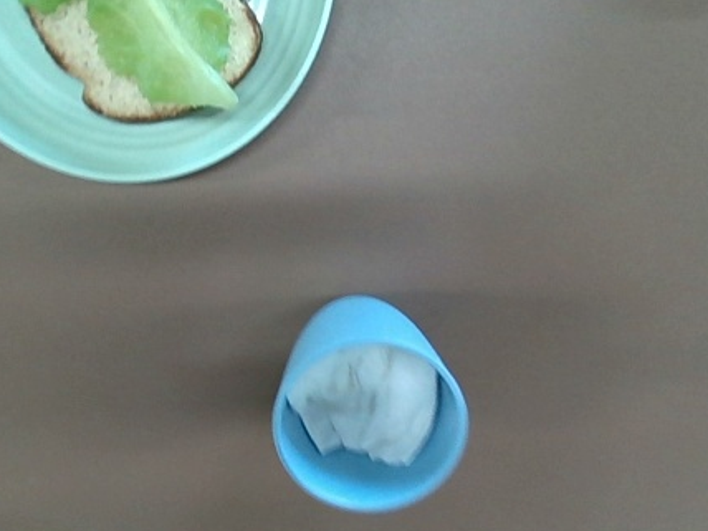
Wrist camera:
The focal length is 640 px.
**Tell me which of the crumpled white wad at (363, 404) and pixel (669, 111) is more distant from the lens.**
Pixel (669, 111)

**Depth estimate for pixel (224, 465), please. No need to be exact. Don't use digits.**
Thirty-eight centimetres

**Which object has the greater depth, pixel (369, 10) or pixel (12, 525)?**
Pixel (12, 525)

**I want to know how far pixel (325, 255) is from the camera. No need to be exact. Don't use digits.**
Thirty-five centimetres

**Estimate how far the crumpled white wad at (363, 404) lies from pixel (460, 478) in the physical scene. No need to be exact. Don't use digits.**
Thirteen centimetres

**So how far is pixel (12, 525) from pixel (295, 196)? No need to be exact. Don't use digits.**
Twenty-seven centimetres

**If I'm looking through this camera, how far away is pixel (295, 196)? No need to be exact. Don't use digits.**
Thirty-four centimetres

